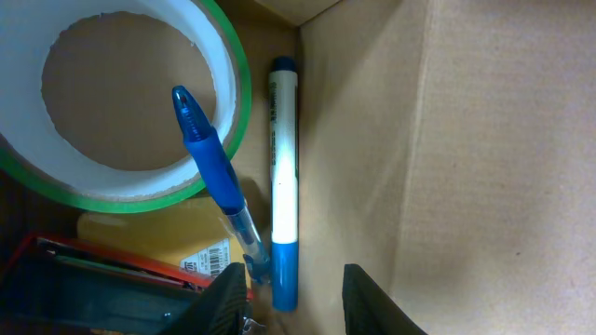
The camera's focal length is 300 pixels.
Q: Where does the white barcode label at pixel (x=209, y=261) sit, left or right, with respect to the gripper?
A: left
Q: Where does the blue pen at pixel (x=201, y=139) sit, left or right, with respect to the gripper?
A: left
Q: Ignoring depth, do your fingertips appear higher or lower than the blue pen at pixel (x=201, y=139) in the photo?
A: lower
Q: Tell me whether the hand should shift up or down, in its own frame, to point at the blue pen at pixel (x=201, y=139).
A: up
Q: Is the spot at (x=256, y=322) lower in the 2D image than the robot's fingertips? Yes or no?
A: yes
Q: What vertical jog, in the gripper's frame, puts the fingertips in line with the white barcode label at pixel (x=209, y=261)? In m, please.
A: 0.04 m down
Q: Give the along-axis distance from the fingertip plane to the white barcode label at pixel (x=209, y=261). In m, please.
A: 0.05 m
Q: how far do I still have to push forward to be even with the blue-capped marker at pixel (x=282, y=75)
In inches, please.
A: 4 in
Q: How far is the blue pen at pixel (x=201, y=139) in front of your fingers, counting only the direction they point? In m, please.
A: 0.01 m
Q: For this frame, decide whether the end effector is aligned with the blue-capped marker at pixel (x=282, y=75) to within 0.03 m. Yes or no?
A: no
